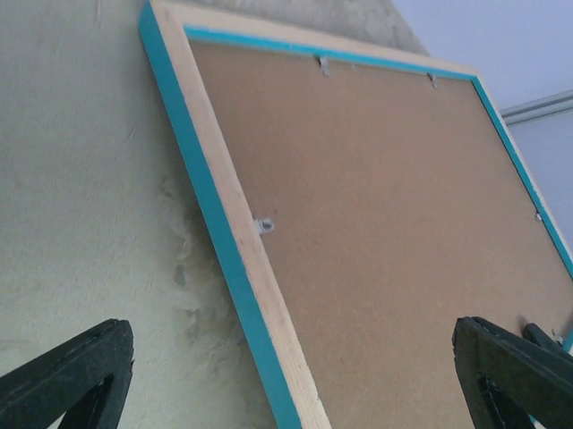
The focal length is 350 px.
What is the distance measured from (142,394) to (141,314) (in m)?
0.035

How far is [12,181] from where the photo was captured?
132mm

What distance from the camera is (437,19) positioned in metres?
0.501

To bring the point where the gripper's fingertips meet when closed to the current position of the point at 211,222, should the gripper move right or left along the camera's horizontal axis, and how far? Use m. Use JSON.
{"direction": "left", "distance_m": 0.038}

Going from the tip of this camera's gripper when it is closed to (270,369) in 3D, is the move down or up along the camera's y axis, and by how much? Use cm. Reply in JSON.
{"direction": "down", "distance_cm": 3.7}

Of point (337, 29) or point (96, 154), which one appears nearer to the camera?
point (96, 154)

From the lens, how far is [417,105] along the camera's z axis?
34.6 cm

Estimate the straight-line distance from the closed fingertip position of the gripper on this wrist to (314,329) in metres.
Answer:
0.093

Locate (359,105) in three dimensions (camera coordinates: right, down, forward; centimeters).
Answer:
(5.8, -9.0, 28.4)

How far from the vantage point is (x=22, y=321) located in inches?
5.05

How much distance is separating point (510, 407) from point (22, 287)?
0.158 meters

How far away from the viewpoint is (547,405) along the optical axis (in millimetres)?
61

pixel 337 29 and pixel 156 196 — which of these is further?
pixel 337 29

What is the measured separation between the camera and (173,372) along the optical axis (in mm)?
167

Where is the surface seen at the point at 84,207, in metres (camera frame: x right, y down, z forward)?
(-0.088, -0.003, 0.151)

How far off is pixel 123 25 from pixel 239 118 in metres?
0.075

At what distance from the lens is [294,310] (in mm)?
181

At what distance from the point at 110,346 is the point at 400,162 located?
0.259m

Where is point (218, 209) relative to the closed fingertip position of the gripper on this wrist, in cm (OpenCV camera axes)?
(-3.4, -3.7, 7.0)

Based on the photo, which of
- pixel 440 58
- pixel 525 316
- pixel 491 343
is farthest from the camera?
pixel 440 58

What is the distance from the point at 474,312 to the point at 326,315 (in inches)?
6.08

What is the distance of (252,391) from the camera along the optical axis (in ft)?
0.660

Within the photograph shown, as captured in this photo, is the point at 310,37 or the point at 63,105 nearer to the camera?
the point at 63,105

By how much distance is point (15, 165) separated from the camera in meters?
0.134

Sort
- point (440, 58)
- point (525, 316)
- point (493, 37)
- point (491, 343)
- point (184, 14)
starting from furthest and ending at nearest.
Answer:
point (440, 58)
point (493, 37)
point (525, 316)
point (184, 14)
point (491, 343)

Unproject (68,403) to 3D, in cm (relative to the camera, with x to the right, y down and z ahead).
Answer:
(-4.4, 3.8, 6.9)

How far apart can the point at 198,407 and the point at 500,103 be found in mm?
771
